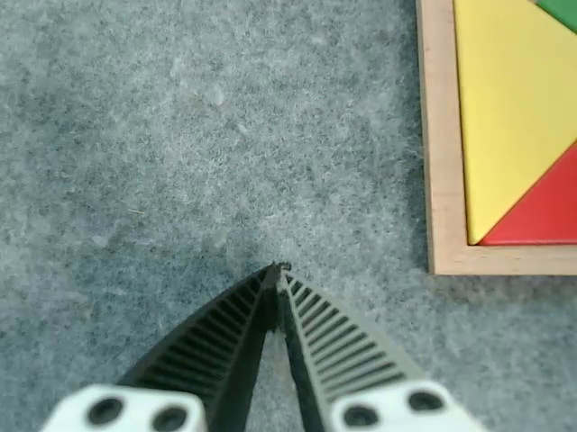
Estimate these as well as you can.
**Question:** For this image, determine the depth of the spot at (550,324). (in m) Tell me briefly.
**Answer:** Relative to the camera, the spot at (550,324) sits at a depth of 0.126 m.

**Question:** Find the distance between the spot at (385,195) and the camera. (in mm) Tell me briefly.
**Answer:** From where the picture was taken, the spot at (385,195) is about 136 mm away.

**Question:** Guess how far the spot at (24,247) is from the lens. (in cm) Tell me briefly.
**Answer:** The spot at (24,247) sits 15.3 cm from the camera.

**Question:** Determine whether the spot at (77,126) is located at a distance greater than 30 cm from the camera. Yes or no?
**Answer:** no

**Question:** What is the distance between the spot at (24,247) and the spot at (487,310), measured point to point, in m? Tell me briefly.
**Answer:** The 3D distance between the spot at (24,247) and the spot at (487,310) comes to 0.164 m.

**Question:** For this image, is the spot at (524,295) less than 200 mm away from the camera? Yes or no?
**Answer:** yes

